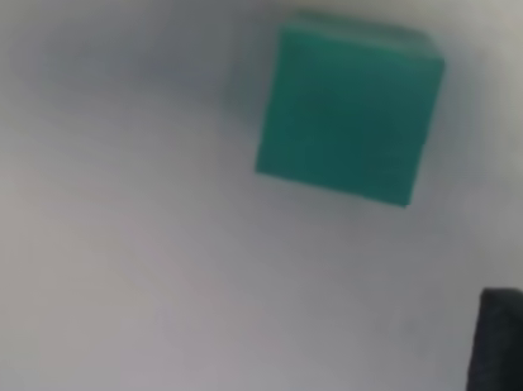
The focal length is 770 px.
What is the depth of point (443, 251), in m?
0.236
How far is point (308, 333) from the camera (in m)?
0.255
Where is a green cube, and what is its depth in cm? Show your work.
Location: (350, 109)
Edges: (271, 86), (429, 123)
Apparent span = √((429 - 271)² + (123 - 86)²) = 162 px
Actual span ≈ 3.9 cm
Depth = focal length · actual span / apparent span = 770 · 3.9 / 162 = 18.5 cm
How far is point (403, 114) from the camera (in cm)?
18.8
